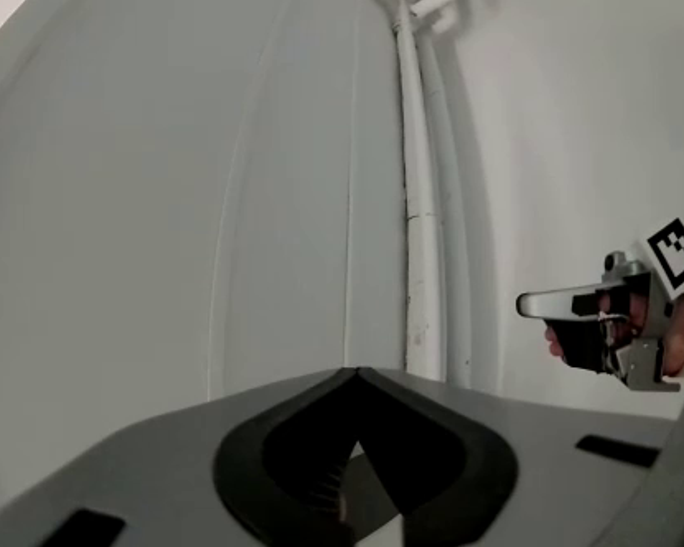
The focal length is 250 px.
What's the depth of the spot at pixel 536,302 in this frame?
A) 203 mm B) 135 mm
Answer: A
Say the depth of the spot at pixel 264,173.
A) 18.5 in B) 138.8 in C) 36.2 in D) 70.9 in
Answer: A
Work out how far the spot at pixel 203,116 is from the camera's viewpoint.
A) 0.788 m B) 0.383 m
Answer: B
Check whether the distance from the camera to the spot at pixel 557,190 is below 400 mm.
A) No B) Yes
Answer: A
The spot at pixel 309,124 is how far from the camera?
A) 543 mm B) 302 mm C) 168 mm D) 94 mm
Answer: A
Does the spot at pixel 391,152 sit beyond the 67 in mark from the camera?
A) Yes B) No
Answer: B
